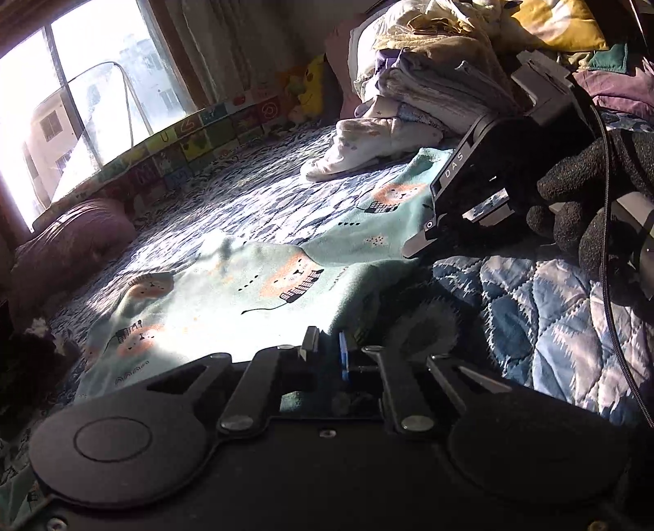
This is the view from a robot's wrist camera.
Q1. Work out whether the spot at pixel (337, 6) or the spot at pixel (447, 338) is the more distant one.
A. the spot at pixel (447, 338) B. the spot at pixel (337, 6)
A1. B

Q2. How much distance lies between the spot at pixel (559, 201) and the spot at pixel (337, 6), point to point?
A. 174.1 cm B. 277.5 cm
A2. A

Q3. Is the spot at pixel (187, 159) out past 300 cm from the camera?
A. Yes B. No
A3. B

